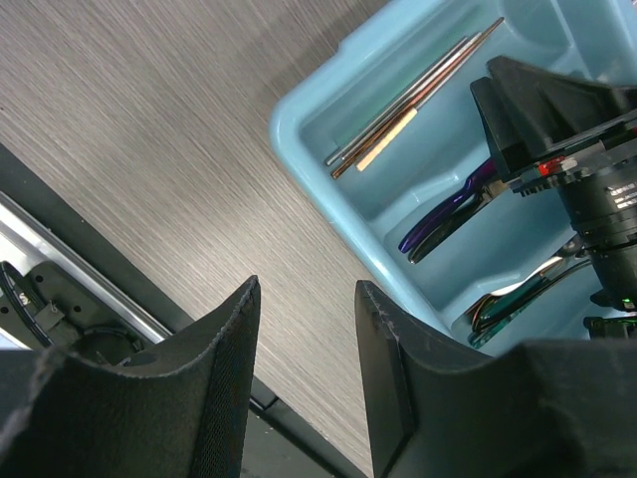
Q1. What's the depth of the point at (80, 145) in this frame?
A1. 328 millimetres

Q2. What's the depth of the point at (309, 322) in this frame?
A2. 412 millimetres

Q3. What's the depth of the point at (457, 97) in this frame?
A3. 389 millimetres

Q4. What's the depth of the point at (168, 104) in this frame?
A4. 337 millimetres

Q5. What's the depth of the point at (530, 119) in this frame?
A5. 270 millimetres

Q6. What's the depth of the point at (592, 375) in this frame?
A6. 33 millimetres

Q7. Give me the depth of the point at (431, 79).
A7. 377 millimetres

